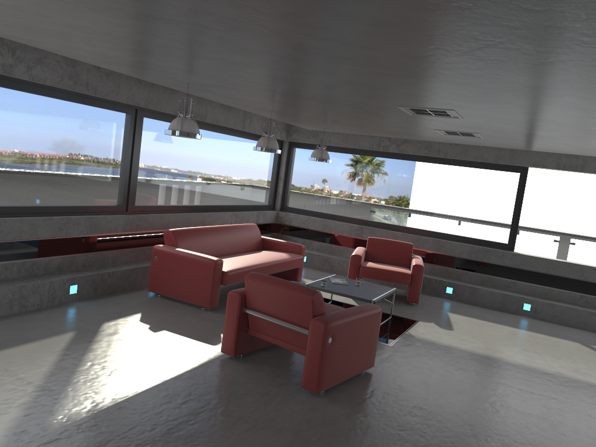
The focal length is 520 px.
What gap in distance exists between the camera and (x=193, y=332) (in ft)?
18.4

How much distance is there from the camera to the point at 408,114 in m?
5.58

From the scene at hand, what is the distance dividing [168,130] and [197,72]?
92cm

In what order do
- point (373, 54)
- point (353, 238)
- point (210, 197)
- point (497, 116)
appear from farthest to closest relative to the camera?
point (353, 238)
point (210, 197)
point (497, 116)
point (373, 54)

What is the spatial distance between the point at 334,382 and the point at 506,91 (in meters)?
2.76

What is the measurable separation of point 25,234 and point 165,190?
8.08 feet

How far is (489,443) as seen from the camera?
399cm

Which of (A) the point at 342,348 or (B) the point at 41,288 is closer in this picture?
(A) the point at 342,348

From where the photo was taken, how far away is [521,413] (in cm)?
463

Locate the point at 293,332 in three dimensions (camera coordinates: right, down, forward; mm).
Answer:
(-39, 987, 4670)

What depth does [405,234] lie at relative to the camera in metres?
9.78

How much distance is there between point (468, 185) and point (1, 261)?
24.5ft

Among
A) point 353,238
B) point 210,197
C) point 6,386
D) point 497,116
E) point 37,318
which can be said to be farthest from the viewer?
point 353,238

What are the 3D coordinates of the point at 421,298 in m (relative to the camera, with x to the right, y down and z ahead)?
(2.11, 1.28, 8.79)

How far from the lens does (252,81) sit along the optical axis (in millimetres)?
4763

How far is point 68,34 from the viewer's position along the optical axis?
3730 mm

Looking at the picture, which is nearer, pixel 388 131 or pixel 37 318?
pixel 37 318

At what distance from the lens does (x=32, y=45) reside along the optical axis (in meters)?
4.37

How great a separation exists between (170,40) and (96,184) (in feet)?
12.5

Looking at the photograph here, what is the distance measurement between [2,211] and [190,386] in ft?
9.96

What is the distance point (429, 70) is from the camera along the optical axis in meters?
3.35

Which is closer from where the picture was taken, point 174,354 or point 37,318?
point 174,354

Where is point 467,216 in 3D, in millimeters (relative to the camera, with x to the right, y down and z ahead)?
(3096, -123, 9450)
